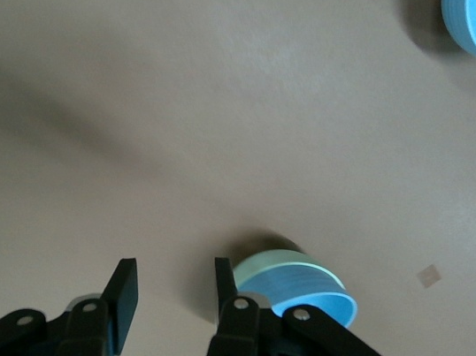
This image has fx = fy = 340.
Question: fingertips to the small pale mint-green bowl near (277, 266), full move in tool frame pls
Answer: The gripper should go 8.4 centimeters right, 6.1 centimeters down and 14.9 centimeters forward.

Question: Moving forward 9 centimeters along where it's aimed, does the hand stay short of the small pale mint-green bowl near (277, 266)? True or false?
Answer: true

